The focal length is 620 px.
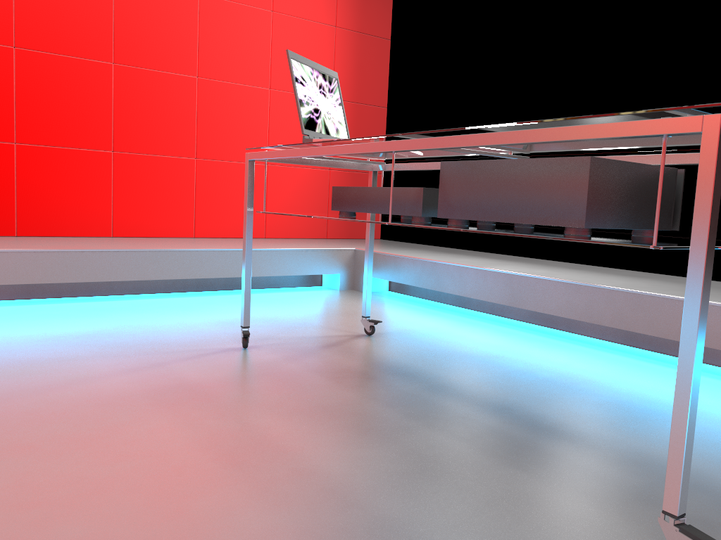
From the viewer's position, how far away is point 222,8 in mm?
3911

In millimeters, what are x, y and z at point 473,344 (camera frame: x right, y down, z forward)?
(437, 290, 2413)

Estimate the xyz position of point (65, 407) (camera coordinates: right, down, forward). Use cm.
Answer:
(-71, 33, 150)

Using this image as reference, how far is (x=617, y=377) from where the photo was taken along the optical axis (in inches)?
79.8

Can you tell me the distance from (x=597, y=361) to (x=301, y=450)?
1351 millimetres

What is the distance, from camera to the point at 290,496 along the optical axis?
111cm

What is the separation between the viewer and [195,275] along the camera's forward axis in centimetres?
318

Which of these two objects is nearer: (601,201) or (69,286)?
(601,201)

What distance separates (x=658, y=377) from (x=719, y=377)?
234 millimetres

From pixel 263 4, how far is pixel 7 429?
3421 millimetres

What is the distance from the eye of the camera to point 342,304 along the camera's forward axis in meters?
3.20

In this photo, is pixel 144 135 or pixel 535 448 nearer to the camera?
pixel 535 448

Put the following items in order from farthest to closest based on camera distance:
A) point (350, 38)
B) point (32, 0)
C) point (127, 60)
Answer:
point (350, 38) → point (127, 60) → point (32, 0)

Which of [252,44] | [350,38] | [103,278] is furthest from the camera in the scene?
[350,38]

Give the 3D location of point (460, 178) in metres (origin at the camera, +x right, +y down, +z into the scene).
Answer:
(0.24, -0.22, 1.52)

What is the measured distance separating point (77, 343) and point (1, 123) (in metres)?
1.80

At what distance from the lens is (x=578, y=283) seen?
8.17ft

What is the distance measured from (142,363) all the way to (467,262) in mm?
1764

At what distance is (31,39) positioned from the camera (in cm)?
333

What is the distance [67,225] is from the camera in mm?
3535

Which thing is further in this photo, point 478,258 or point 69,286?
point 478,258

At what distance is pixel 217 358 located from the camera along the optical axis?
79.8 inches

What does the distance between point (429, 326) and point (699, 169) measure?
1881 mm
